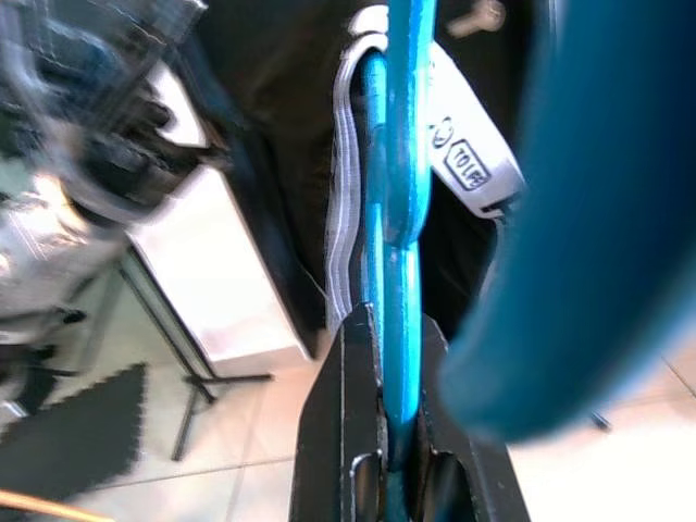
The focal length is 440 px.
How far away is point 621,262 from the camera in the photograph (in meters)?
0.052

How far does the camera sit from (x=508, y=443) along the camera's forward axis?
64mm

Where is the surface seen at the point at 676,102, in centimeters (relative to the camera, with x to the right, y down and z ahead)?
(3.8, -1.7, 5.0)

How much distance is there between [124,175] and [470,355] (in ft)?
0.699

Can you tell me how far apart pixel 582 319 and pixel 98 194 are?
0.234 meters

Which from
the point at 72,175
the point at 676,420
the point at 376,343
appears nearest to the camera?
the point at 376,343

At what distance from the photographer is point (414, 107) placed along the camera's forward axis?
0.061 metres

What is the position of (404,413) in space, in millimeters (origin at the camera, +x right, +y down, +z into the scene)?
(9, 26, 70)

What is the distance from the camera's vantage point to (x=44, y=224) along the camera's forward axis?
24.3 cm

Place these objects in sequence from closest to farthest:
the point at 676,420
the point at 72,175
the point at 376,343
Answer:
the point at 376,343 → the point at 72,175 → the point at 676,420

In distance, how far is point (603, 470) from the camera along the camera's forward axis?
855 millimetres

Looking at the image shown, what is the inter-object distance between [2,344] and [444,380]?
323 millimetres

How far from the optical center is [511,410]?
0.060m

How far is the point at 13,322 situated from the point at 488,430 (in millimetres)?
317

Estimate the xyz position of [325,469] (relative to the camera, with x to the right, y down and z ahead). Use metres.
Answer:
(-0.003, 0.031, 0.063)

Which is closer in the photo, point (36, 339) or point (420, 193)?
point (420, 193)

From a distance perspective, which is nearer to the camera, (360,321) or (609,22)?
(609,22)

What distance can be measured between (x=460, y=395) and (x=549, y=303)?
0.021 m

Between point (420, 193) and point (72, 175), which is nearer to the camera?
point (420, 193)

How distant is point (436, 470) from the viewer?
67 mm

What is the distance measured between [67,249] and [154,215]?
0.058 metres

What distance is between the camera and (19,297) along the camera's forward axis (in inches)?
10.46

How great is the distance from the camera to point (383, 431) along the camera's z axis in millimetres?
68
